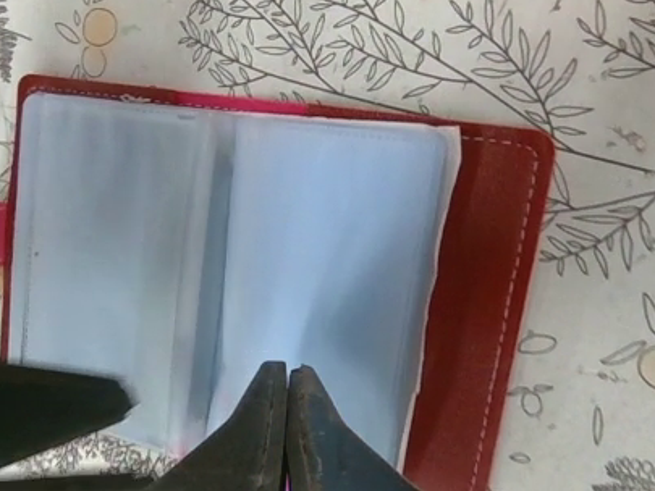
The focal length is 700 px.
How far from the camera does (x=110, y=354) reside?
0.199 m

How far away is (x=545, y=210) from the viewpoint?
15.7 cm

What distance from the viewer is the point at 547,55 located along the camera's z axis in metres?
0.156

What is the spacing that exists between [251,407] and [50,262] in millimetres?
117

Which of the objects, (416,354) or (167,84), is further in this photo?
(167,84)

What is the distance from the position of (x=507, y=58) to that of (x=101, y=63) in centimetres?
11.7

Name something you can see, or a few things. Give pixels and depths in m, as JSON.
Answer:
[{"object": "card holder", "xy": [136, 246], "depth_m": 0.195}]

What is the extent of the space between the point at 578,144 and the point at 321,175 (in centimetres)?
5.8

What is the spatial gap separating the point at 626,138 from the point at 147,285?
12.6cm

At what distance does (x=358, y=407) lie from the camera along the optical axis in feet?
0.571

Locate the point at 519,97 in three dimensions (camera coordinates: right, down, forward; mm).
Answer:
(42, -32, 158)

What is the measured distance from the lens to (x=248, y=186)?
18.2 cm

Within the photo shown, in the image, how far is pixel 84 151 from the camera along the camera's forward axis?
197 millimetres

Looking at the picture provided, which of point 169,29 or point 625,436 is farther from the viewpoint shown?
point 169,29

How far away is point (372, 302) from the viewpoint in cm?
17.0

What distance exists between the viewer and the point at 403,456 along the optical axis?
0.174 m

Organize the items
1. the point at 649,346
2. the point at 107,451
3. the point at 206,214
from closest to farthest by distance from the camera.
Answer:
the point at 649,346
the point at 206,214
the point at 107,451

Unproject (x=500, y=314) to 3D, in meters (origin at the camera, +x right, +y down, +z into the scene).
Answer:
(0.039, 0.016, 0.162)
